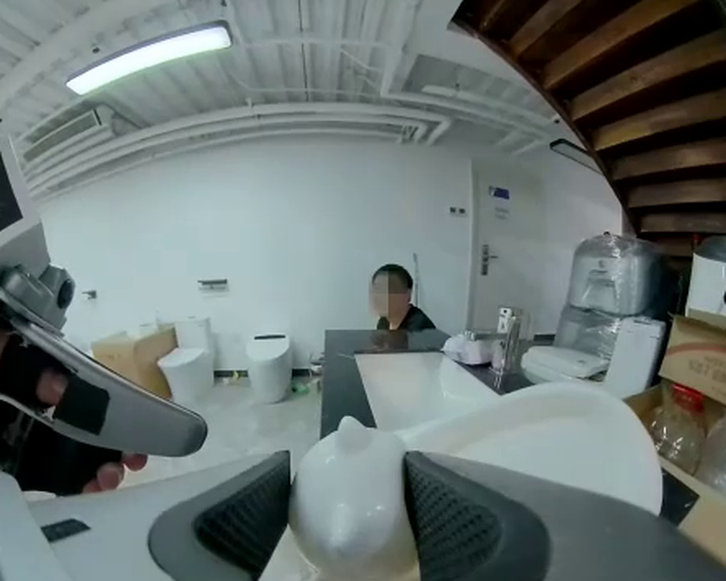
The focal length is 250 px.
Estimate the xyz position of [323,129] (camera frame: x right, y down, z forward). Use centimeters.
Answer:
(-35.5, -156.8, 221.5)

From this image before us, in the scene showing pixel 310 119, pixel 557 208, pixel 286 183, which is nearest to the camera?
pixel 310 119

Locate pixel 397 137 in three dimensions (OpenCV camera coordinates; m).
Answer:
(0.362, -1.586, 2.412)

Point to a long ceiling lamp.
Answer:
(154, 57)

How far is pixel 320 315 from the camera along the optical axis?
95.66 inches

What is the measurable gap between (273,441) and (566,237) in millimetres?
3980

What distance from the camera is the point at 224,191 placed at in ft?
7.28

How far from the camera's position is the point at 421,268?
2560 mm

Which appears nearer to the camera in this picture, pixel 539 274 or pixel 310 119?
pixel 310 119

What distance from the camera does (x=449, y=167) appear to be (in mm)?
2564

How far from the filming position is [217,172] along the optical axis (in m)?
2.19

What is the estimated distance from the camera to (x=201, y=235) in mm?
2204

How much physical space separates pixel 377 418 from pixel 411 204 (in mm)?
2450

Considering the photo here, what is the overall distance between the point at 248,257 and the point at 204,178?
961 mm

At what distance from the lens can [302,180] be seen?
2.34 m

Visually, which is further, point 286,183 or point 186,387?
point 286,183

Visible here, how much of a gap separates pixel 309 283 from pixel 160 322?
1.59 meters

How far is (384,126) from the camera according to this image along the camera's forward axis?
2331 mm
